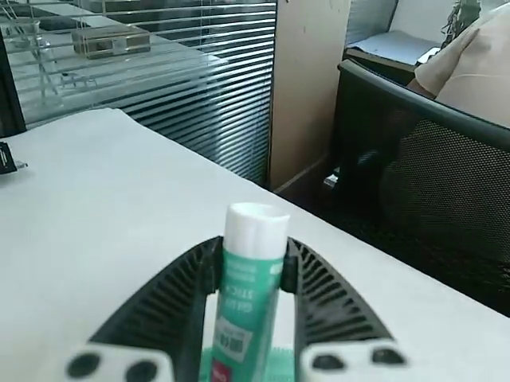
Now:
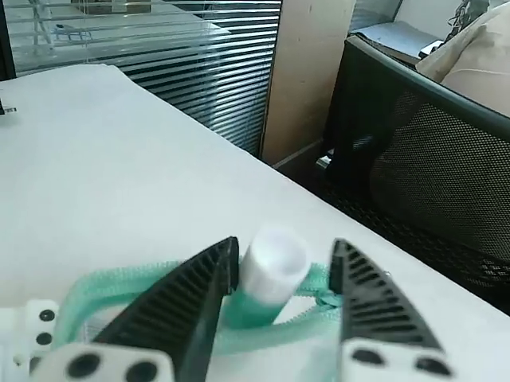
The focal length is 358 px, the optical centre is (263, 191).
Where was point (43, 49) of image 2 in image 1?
[50, 101]
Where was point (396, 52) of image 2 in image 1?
[394, 62]
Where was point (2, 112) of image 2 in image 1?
[15, 169]
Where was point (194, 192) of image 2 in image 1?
[199, 228]
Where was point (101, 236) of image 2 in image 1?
[112, 281]
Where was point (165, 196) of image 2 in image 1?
[171, 234]
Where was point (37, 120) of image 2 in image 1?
[47, 171]
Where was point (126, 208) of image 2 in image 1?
[134, 250]
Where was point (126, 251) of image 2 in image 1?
hidden
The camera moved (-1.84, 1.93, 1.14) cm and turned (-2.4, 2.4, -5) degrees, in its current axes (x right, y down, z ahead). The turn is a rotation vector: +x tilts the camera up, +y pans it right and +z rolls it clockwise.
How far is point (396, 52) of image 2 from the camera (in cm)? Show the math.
Match in image 1: (394, 62)
Lens distortion: small
Corrected for the turn = (394, 62) rotated by (2.4, -2.4, 5) degrees = (390, 58)
Shift in x = 390 - 396 = -6 px, too small to triangulate
Depth: about 146.9 cm
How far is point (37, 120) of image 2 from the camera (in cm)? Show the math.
Match in image 1: (47, 171)
Lens distortion: small
Corrected for the turn = (47, 171) rotated by (2.4, -2.4, 5) degrees = (28, 135)
Shift in y = 135 - 120 = 15 px
Pixels from centre = 135 - 191 = -56 px
Depth = (focal length * move down - pixels from centre * move ahead) / shift = (358 * 1.93 - (-56) * 1.14) / 15 = (690.94 - (-63.84)) / 15 = 754.78 / 15 = 50.3 cm
